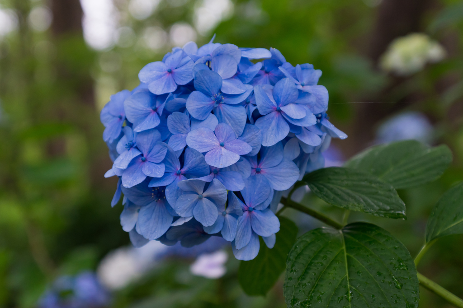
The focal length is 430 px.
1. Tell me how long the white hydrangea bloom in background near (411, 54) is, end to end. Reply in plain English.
Around 3.9 in, longest side.
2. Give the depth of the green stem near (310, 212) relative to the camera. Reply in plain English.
Maybe 11.2 in.
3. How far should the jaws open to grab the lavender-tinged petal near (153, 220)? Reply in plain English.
About 0.9 in, judging by the image.
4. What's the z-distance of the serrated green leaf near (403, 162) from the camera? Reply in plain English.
Somewhere near 12.6 in.
